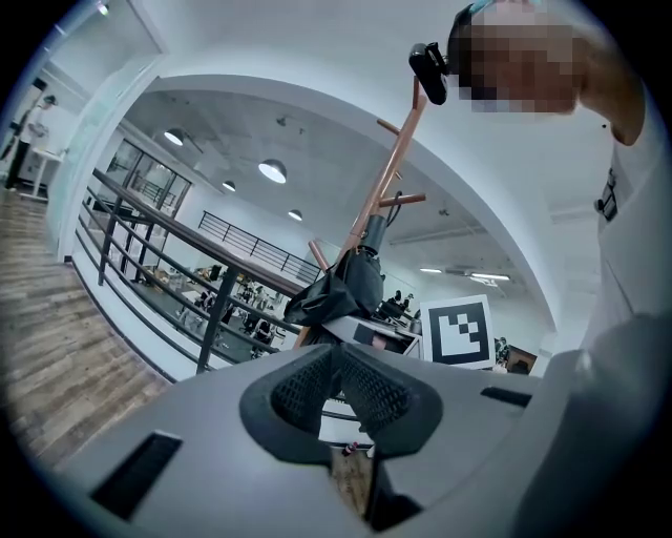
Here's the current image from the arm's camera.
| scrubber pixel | Not in frame |
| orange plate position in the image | Not in the image |
| pixel of the coat stand | (397,149) |
| closer to viewer pixel (467,189) vs pixel (272,176) | pixel (467,189) |
